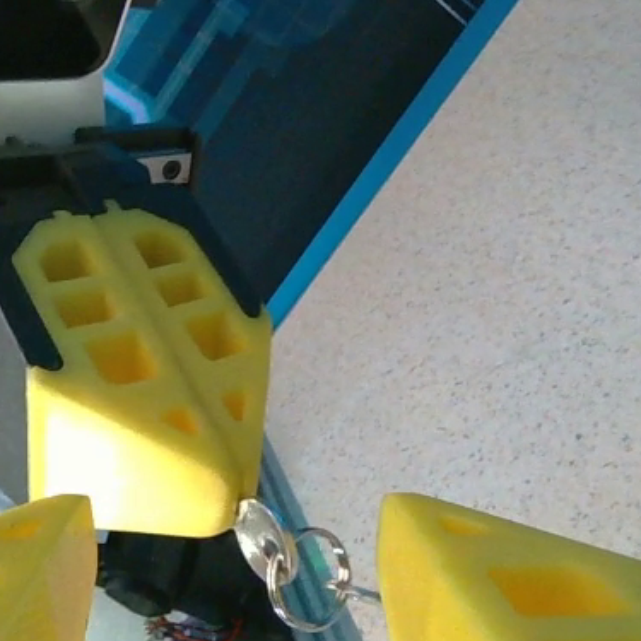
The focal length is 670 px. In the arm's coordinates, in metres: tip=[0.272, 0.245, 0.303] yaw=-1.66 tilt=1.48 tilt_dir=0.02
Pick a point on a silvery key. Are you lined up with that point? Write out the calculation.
Silvery key: pixel (269, 541)
Where the gripper would land if lowered straight down: right of the image
Offset right in the image ≈ -0.009 m
Offset up in the image ≈ 0.007 m
Image right, in the arm's axes = (cos(yaw), sin(yaw)) = (cos(-1.66), sin(-1.66)) = (-0.089, -0.996)
Image up, in the arm's axes = (-sin(yaw), cos(yaw)) = (0.996, -0.089)
Move = offset right × image right + offset up × image up = -0.009 × (-0.089, -0.996) + 0.007 × (0.996, -0.089) = (0.008, 0.008) m
Goal = tip + move = (0.272, 0.245) + (0.008, 0.008) = (0.280, 0.253) m
Distance to move = √(0.008² + 0.008²) = 0.011 m
Lined up (within 0.02 m)? 0.011 < 0.02, so yes
